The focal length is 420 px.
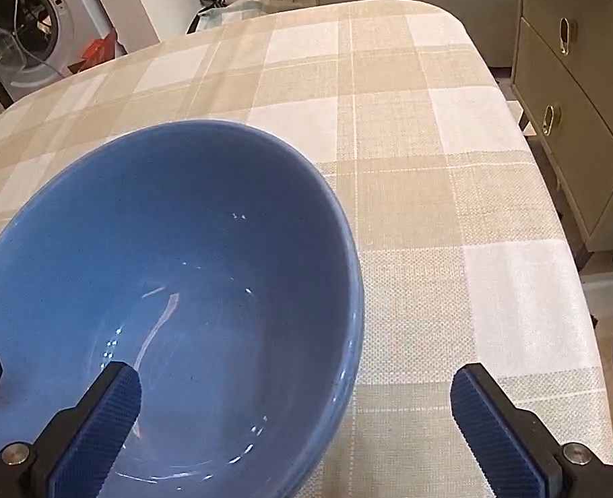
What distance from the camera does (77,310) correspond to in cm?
17.4

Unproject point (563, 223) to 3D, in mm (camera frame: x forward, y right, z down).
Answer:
(692, 501, -52)

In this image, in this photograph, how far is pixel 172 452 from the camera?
151 millimetres

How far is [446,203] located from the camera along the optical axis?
0.236 meters

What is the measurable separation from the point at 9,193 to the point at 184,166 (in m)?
0.327

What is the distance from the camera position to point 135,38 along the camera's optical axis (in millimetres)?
1106

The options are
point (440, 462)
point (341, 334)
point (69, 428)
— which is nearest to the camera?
point (69, 428)

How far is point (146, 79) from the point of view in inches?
16.25

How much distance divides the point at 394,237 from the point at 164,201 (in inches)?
4.97

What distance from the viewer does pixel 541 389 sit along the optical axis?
165 millimetres

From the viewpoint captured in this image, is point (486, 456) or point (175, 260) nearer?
point (486, 456)

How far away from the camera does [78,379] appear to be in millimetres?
166

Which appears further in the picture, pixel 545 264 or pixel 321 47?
pixel 321 47

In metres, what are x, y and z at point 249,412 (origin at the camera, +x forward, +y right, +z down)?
(0.156, -0.023, 0.066)

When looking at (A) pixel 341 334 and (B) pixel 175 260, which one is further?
(B) pixel 175 260

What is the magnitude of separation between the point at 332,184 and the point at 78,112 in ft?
1.122

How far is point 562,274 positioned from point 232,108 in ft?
0.922

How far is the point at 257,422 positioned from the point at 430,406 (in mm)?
80

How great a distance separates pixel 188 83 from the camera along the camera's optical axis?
1.248 feet

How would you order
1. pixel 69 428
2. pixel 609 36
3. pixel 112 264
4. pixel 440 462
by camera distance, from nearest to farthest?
pixel 69 428
pixel 440 462
pixel 112 264
pixel 609 36

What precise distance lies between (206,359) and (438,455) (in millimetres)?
112

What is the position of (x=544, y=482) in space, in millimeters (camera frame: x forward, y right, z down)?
(61, 47, 45)

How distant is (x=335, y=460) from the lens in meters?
0.170
